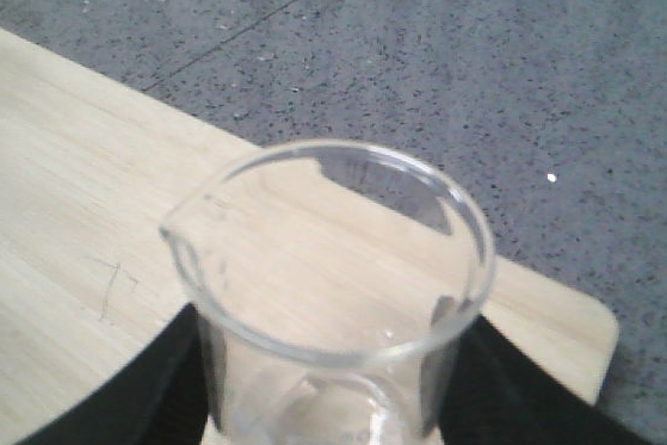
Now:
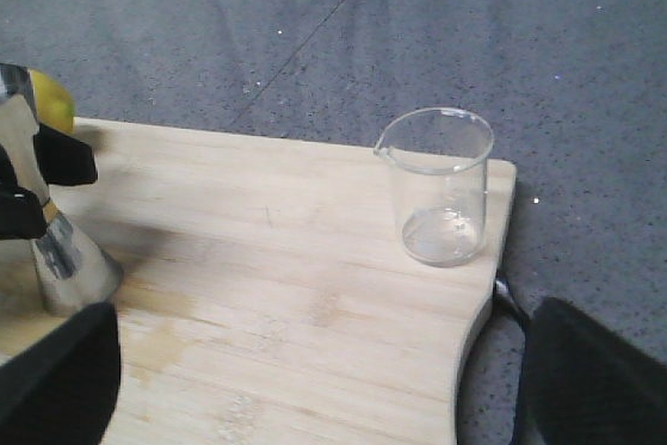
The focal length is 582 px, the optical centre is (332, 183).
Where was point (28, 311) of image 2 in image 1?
out of view
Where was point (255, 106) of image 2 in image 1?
[221, 54]
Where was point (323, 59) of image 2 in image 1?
[351, 6]
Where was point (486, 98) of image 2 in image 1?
[585, 140]
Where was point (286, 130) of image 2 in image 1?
[247, 108]
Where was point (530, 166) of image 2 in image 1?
[638, 307]
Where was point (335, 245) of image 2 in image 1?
hidden
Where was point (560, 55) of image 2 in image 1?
out of view
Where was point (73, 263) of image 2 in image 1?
out of view
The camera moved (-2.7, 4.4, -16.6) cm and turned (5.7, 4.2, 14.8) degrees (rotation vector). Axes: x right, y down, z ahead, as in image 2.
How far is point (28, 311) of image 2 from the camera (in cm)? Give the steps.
Match in image 1: out of view, so can't triangulate
Estimated depth ≈ 29.2 cm
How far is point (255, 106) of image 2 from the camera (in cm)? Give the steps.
Match in image 1: (221, 54)
Lens distortion: small
Corrected for the turn = (221, 54) rotated by (-5.7, -4.2, -14.8) degrees = (156, 149)
Parallax in x = 156 - 255 = -99 px
Pixels from centre = 156 - 332 = -176 px
Depth = (focal length × move right - pixels from centre × move ahead) / parallax = (582 × (-2.7) - (-176) × (-16.6)) / (-99) = (-1571.4 - 2921.6) / (-99) = -4493 / (-99) = 45.4 cm
